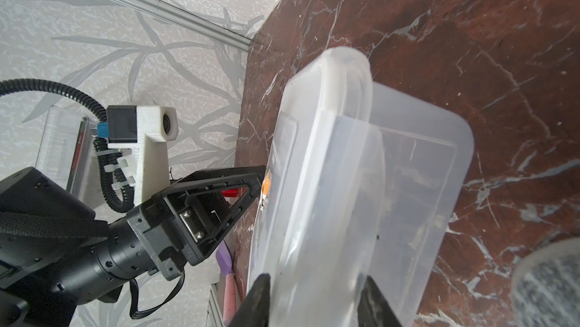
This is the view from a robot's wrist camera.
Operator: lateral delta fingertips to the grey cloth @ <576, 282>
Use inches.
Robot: right by 4.4 in
